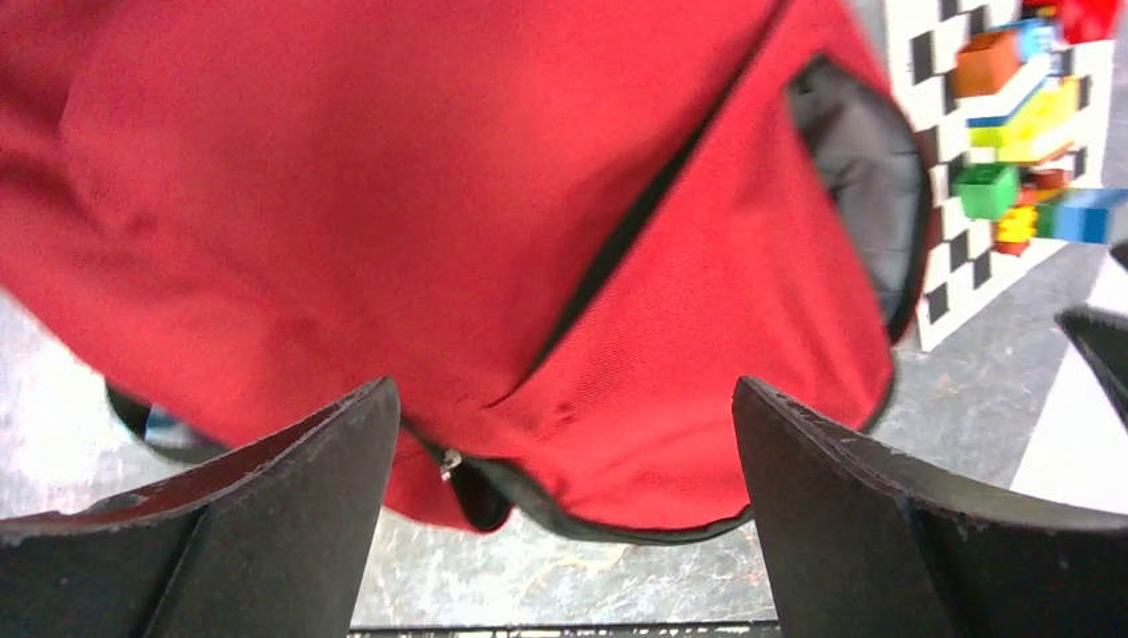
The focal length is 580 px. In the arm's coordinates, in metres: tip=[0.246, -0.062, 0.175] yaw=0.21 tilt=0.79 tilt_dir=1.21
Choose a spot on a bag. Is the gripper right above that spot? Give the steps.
Bag: at (558, 212)
Going straight down, the gripper lands at: (471, 330)
Offset right in the picture ≈ 0.035 m
Offset up in the picture ≈ 0.042 m
Picture right, in the arm's axes = (cos(yaw), sin(yaw)) = (cos(0.21), sin(0.21)) = (0.978, 0.208)
Picture up, in the arm's axes = (-sin(yaw), cos(yaw)) = (-0.208, 0.978)
Move = offset right * picture right + offset up * picture up = 0.035 * (0.978, 0.208) + 0.042 * (-0.208, 0.978) = (0.025, 0.048) m
Target = tip + move = (0.246, -0.062) + (0.025, 0.048) = (0.271, -0.014) m
Length of the move = sqrt(0.025^2 + 0.048^2) = 0.054 m
Lined up (within 0.02 m)? 0.054 >= 0.02, so no
